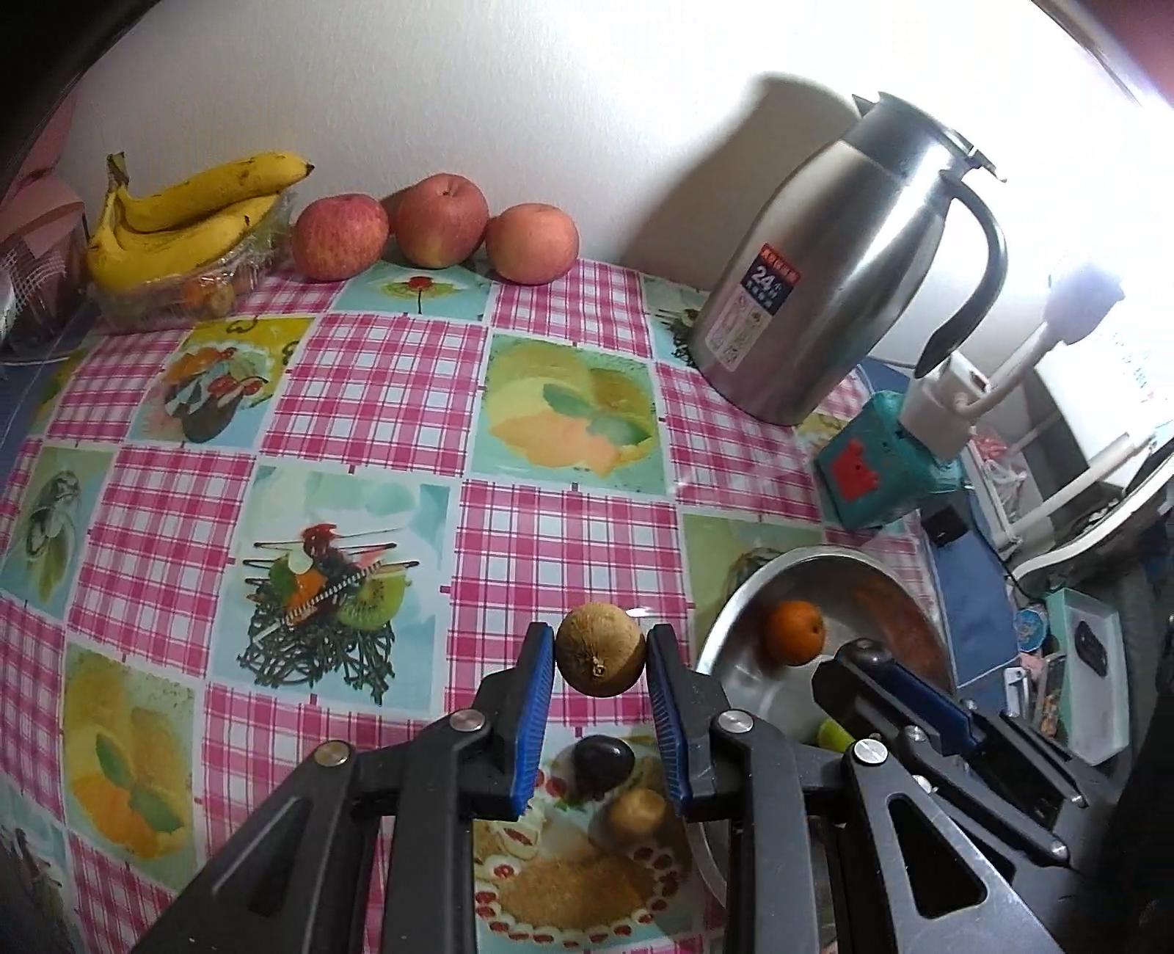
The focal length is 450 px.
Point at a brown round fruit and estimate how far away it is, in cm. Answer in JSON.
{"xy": [596, 643], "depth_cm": 11.3}
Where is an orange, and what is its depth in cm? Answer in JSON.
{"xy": [792, 634], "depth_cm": 22.3}
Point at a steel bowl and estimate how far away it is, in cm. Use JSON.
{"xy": [858, 594], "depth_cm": 26.2}
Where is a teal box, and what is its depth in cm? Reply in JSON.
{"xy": [874, 468], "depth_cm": 27.2}
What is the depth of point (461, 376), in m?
0.26
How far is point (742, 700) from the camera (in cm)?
22.3
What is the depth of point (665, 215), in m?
0.34
